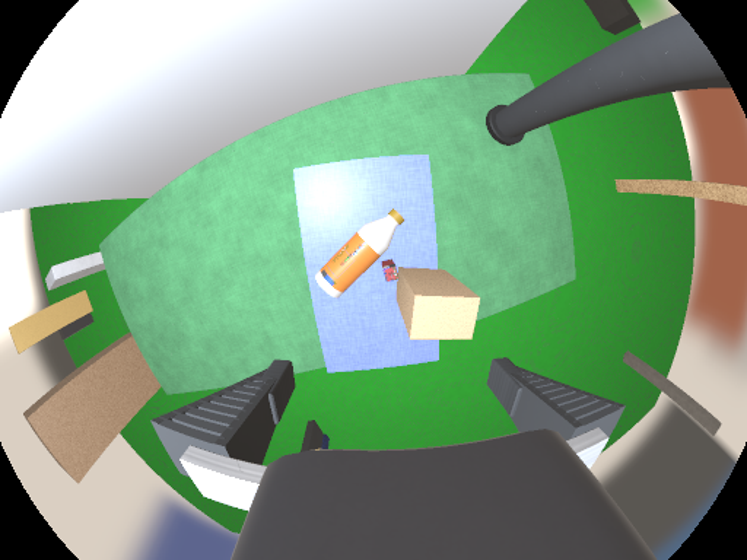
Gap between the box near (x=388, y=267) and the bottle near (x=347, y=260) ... 13 mm
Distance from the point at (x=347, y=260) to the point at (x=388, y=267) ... 70 mm
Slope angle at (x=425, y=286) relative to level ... 90°
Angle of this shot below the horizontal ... 75°
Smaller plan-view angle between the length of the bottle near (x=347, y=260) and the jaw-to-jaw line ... 46°
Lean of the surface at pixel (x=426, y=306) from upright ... 90°
